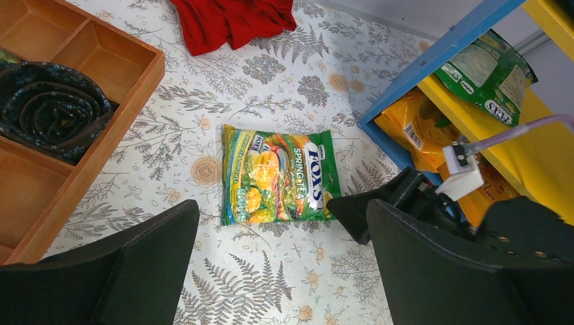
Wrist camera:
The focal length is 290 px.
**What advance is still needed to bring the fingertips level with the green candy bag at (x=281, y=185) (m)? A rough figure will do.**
0.15 m

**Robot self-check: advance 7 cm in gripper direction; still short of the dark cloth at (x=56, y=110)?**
yes

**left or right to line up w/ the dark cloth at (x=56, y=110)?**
left

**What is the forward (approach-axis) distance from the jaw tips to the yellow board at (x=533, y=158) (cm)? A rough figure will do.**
19 cm

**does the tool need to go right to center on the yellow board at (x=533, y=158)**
yes

